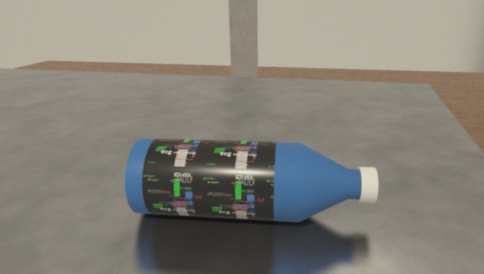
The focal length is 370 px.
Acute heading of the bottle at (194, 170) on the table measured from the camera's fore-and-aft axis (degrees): 82°
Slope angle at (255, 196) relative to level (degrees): 84°
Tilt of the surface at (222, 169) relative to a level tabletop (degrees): 48°
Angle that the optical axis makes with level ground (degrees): 21°
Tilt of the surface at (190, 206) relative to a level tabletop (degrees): 72°
